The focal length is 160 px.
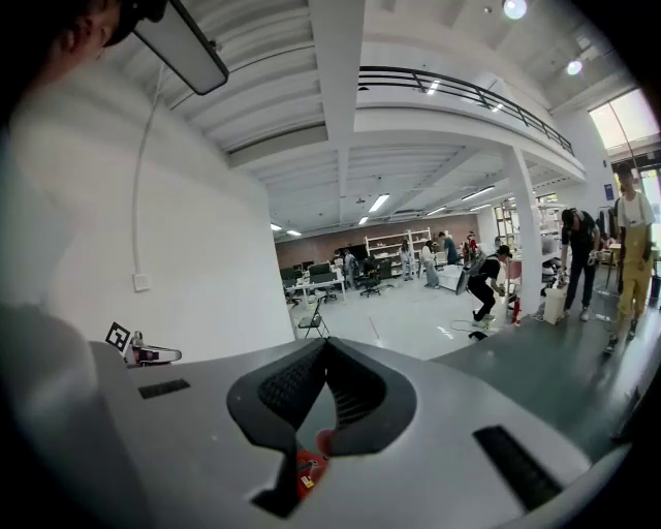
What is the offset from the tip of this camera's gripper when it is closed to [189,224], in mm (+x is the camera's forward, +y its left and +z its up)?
(787, 1031, 321)

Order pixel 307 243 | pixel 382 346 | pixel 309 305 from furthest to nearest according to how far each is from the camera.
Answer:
1. pixel 307 243
2. pixel 309 305
3. pixel 382 346

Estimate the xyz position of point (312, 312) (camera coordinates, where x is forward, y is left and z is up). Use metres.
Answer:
(4.084, 0.513, -1.389)

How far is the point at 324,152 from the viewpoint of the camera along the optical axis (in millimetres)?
1825

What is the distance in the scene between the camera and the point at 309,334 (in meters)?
3.053

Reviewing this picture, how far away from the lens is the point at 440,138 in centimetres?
126.1

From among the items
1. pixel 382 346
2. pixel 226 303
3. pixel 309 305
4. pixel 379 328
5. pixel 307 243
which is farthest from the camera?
pixel 307 243

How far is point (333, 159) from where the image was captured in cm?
202.8

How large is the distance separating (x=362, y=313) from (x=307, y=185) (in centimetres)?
309.8

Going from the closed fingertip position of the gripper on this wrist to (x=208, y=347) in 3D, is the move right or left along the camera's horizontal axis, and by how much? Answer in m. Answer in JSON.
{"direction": "left", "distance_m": 0.878}

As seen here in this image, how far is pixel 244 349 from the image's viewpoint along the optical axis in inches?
48.86

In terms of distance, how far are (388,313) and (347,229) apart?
9.803 ft

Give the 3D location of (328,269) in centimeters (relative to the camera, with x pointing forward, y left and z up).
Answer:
(445.0, 7.0, -22.6)

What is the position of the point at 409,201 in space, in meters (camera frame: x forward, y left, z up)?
(4.370, -2.419, 1.837)

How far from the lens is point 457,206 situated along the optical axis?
14.324 feet

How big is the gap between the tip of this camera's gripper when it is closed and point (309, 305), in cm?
465.7

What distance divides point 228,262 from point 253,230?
68.6cm

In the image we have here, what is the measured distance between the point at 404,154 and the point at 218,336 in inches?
126.61

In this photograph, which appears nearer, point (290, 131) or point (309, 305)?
point (290, 131)

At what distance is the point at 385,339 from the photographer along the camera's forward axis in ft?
7.965

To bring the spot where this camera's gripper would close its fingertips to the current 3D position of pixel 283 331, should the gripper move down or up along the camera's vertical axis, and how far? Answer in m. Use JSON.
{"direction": "down", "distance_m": 1.004}

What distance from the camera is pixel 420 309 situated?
3188mm

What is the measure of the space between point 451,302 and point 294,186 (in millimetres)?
4218

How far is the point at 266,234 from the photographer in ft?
7.313

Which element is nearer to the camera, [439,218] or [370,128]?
[370,128]

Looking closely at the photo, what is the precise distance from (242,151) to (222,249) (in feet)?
3.661

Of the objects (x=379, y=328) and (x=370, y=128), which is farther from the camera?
(x=379, y=328)
